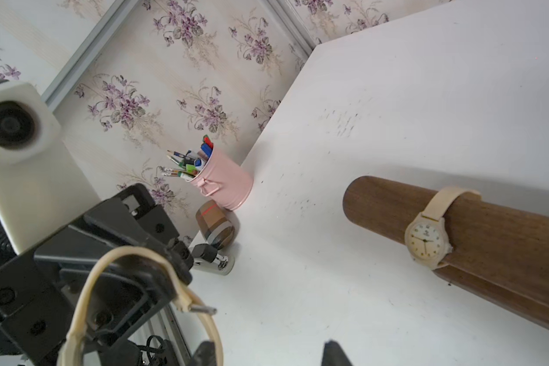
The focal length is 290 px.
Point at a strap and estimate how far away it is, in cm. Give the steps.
Position in the image: (448, 194)
Endpoints: (421, 213), (470, 189)
Size in pixels = √((470 - 421)² + (213 - 189)²) = 55 px
Actual size ≈ 4.1 cm
Depth = focal length · actual size / size in pixels = 290 · 4.1 / 55 = 21.6 cm
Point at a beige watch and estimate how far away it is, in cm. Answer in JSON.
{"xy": [427, 240], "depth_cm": 22.8}
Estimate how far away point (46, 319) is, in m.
0.151
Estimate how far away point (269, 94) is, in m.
0.821
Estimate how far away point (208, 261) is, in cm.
52.6
